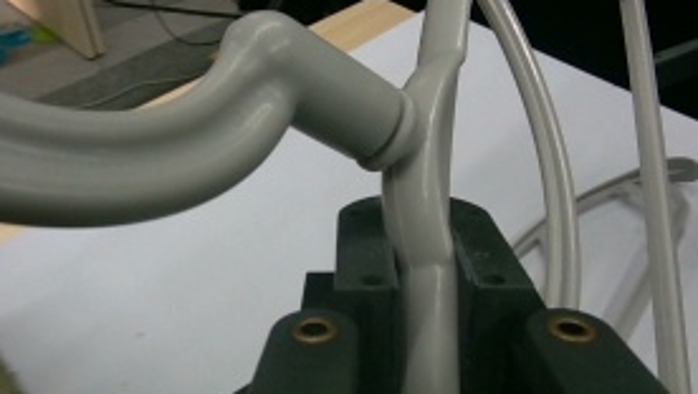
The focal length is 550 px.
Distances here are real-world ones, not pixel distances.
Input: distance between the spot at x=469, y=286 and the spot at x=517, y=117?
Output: 0.512 meters
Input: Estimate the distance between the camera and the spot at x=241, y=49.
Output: 0.069 meters
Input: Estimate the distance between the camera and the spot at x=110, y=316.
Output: 0.374 meters
